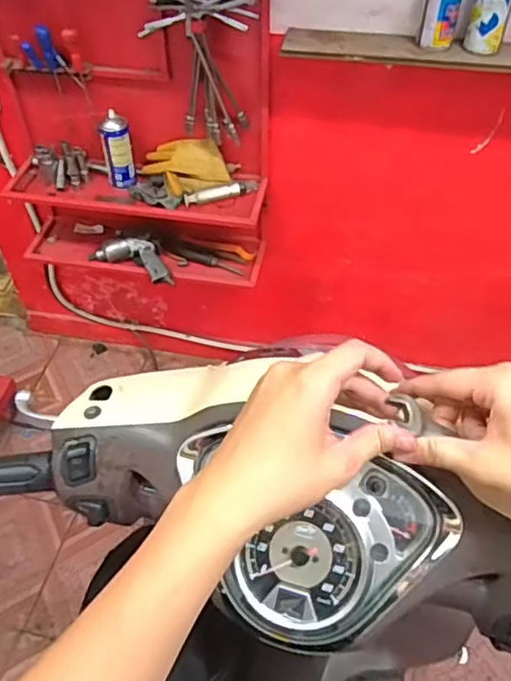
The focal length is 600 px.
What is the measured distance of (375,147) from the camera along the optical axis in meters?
1.29

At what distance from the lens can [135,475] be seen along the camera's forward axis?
1.553 feet

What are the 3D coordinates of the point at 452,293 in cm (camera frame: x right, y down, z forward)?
(49.9, -12.1, 152.4)

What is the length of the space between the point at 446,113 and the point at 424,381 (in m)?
0.96

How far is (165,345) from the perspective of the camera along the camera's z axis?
1888 millimetres

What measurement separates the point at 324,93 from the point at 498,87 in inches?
13.07

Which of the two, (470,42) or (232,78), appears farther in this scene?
(232,78)

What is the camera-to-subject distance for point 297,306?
1.64 metres

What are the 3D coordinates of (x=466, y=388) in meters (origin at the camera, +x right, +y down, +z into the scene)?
(0.137, 0.030, 0.395)

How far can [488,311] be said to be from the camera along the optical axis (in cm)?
153.1

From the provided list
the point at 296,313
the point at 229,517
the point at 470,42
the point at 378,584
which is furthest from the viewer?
the point at 296,313

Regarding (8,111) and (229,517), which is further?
(8,111)

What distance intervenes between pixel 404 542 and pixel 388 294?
1.17 m

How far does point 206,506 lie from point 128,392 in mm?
177

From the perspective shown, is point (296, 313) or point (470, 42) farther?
point (296, 313)

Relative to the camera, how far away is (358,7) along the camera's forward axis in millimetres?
1034

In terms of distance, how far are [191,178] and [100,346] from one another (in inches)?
32.75

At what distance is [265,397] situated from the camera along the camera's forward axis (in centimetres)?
37.6

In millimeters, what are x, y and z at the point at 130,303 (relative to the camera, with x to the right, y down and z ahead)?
(-371, -112, 1781)

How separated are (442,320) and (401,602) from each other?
4.048 feet

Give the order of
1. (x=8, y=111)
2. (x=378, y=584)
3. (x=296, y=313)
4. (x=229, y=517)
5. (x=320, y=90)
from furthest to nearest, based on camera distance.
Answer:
(x=296, y=313), (x=8, y=111), (x=320, y=90), (x=378, y=584), (x=229, y=517)

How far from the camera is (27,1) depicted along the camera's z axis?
107.5 cm

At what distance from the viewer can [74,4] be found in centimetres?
107.6
